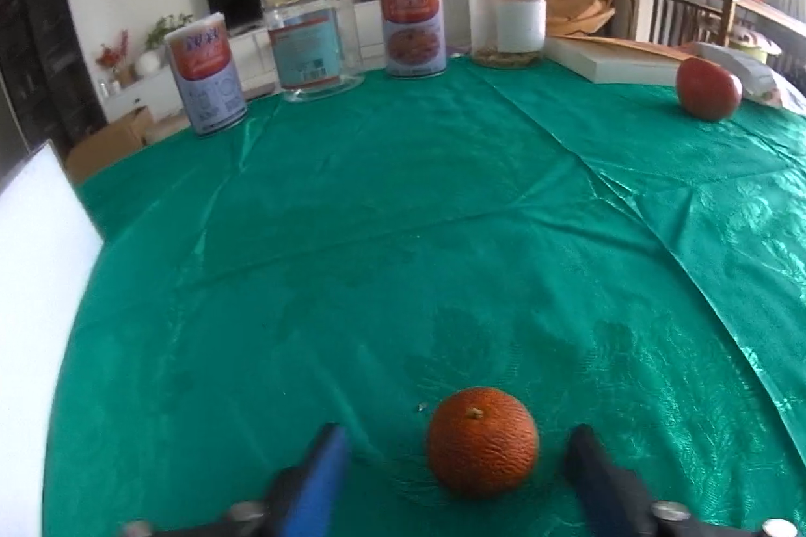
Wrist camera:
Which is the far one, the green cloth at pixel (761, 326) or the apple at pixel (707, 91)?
apple
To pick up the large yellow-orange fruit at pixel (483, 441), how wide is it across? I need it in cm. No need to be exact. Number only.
3
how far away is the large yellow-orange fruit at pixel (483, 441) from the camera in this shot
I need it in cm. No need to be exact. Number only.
10
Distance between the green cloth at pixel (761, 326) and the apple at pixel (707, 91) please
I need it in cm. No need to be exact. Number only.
26
